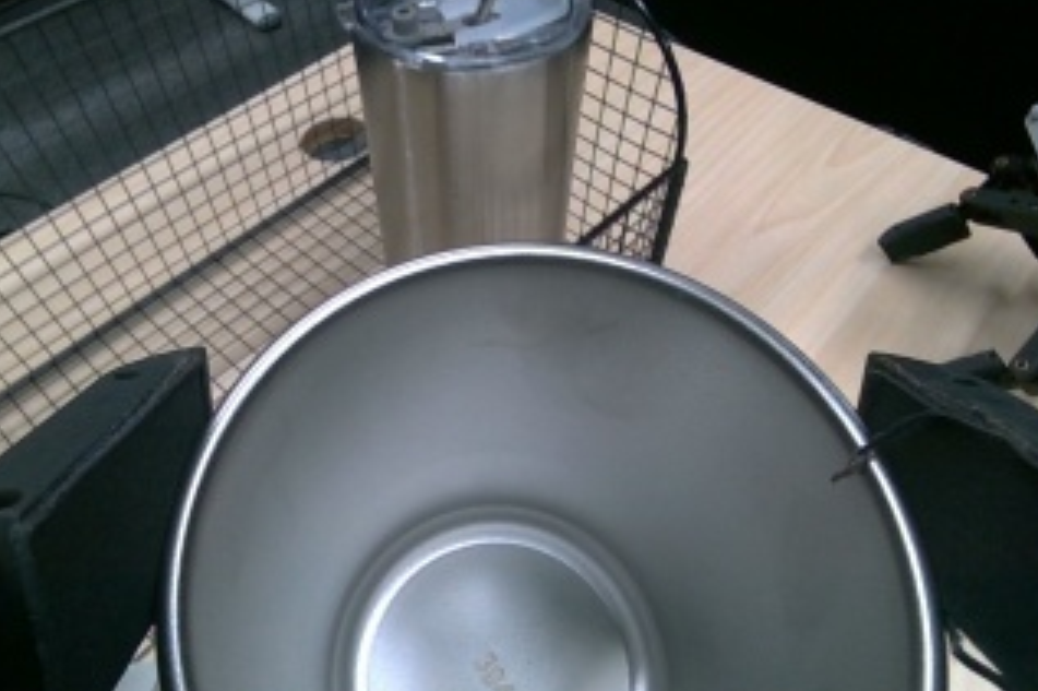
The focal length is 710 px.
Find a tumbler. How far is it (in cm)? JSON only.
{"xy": [473, 103], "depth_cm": 24.0}
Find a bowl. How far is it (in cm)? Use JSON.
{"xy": [548, 509], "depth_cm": 12.2}
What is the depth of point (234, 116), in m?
0.513
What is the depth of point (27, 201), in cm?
136.5
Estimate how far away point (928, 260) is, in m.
0.412
